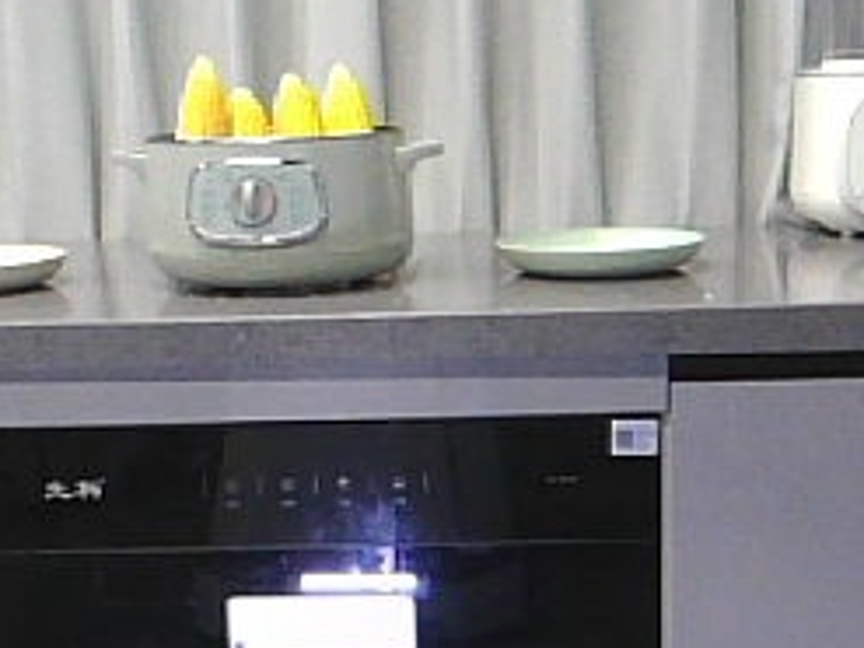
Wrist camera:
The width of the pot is 0.13 meters.
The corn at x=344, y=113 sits 1.63 meters from the camera.
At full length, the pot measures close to 0.24 meters.
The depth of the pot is 1.50 meters.
